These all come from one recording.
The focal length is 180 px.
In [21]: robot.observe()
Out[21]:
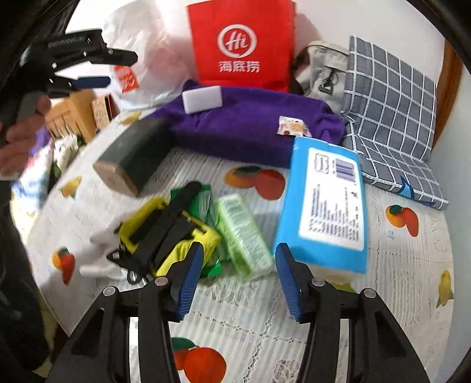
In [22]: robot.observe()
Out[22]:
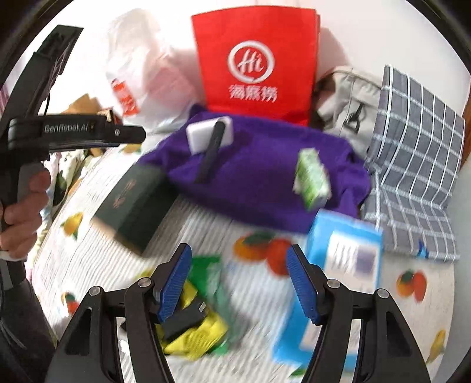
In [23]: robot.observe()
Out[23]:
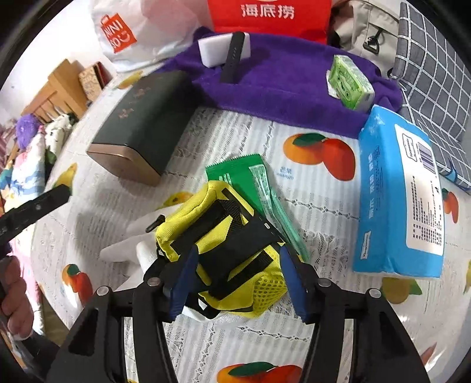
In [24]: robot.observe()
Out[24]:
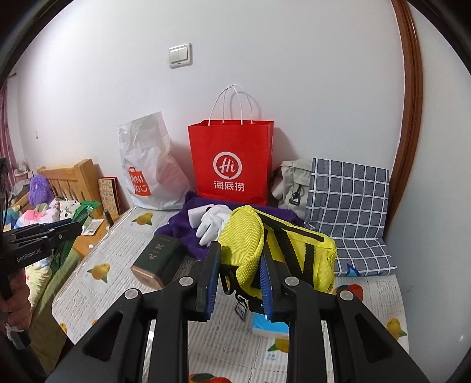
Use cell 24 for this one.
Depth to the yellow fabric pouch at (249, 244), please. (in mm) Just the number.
107
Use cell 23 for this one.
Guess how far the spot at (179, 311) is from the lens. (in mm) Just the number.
69
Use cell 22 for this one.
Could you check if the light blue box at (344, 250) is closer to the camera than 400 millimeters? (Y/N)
Y
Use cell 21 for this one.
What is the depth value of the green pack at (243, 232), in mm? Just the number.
144
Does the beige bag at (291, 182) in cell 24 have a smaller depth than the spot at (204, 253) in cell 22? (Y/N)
N
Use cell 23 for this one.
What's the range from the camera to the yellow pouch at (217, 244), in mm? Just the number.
123
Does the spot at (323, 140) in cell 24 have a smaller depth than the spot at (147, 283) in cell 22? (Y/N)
N
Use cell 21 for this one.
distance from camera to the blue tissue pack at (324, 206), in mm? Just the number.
151
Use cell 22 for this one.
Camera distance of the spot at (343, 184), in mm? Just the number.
240
